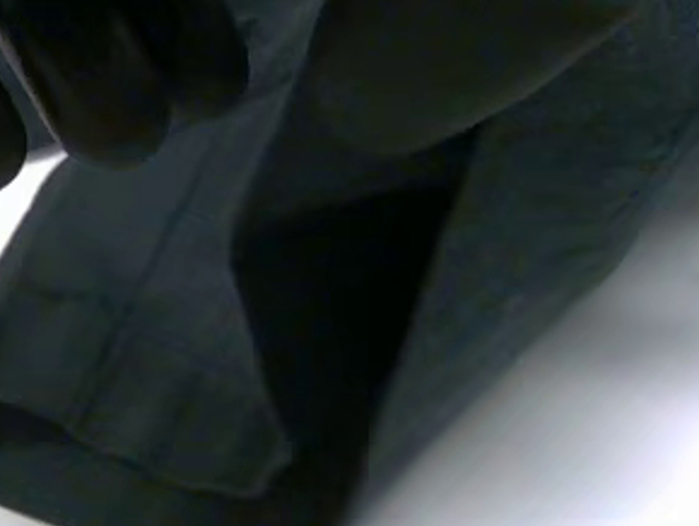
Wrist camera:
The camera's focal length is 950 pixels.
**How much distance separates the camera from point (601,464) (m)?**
Roughly 0.235 m

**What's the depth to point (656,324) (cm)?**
Roughly 25.5 cm

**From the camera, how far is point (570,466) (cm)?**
Roughly 23.5 cm

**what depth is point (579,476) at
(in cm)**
Roughly 23.3 cm

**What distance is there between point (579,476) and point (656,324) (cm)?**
Roughly 4.7 cm

